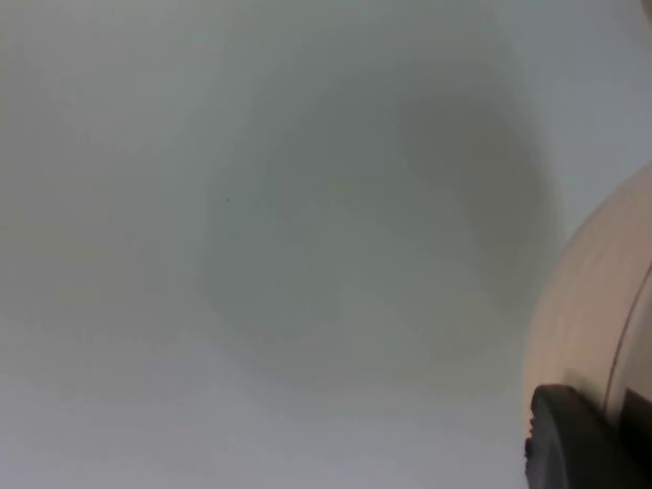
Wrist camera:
Input: Which is closer: the spot at pixel x=433, y=98, the spot at pixel x=87, y=159?
Output: the spot at pixel x=87, y=159
Input: Report the depth value at the spot at pixel x=93, y=186. Answer in millimeters.
Output: 218 mm
Input: Please tell me the depth of the spot at pixel x=242, y=180 as seen from the camera. Answer in millimeters.
Output: 232 mm
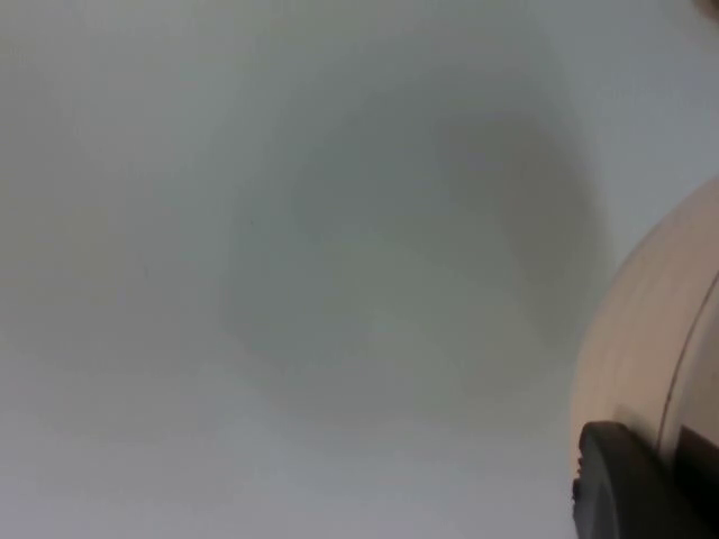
Input: Which is closer: the spot at pixel x=28, y=237, the spot at pixel x=376, y=328?
Output: the spot at pixel x=28, y=237
Input: Report the depth value at the spot at pixel x=666, y=17. Answer in millimeters.
Output: 275 mm
Input: Please tell me the depth of the spot at pixel x=435, y=243 as seen from the camera. Answer in millimeters.
Output: 247 mm
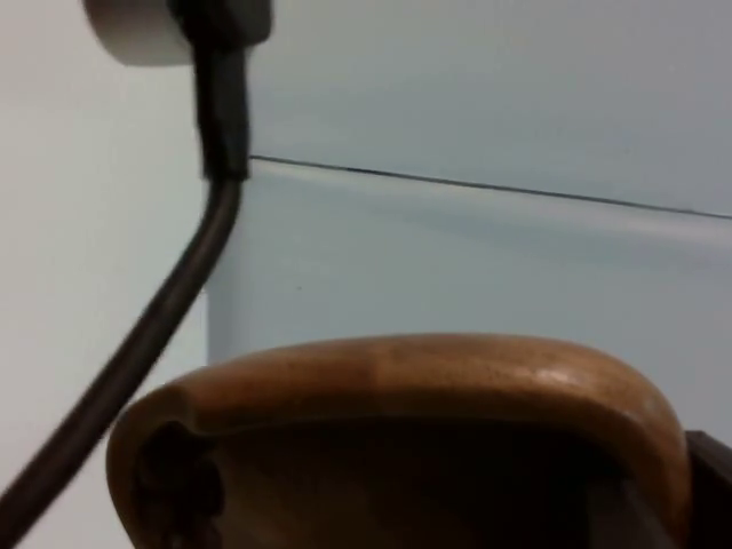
Input: Report the depth value at the spot at pixel x=484, y=301. Answer in millimeters.
Output: 549 mm
Input: Please tell me the depth of the spot at pixel x=331, y=247 as seen from the camera. Answer in millimeters.
Output: 594 mm
